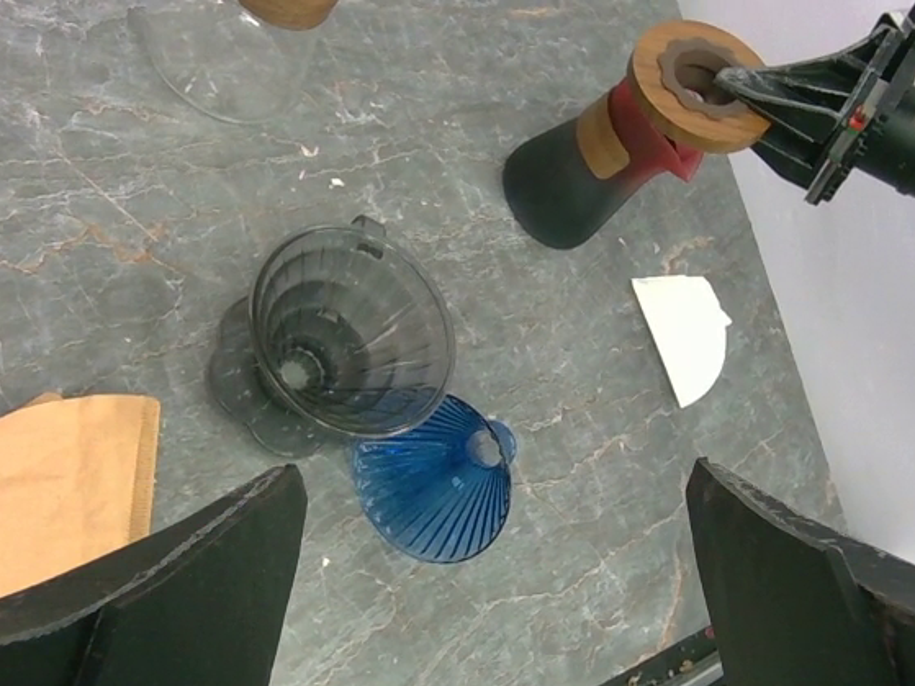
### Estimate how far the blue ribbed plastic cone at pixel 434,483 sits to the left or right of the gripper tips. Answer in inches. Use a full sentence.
The lateral offset of the blue ribbed plastic cone at pixel 434,483 from the gripper fingertips is 1.6 in to the left.

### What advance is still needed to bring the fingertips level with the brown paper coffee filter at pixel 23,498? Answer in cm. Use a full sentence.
The along-axis distance from the fingertips to the brown paper coffee filter at pixel 23,498 works out to 7.4 cm.

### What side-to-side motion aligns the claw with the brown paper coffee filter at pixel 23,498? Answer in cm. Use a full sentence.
The lateral move that lines the hand up with the brown paper coffee filter at pixel 23,498 is 20.0 cm to the left.

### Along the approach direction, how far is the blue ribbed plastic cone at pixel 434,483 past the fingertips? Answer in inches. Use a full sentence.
Measured along the approach axis, the fingertips are short of the blue ribbed plastic cone at pixel 434,483 by 5.9 in.

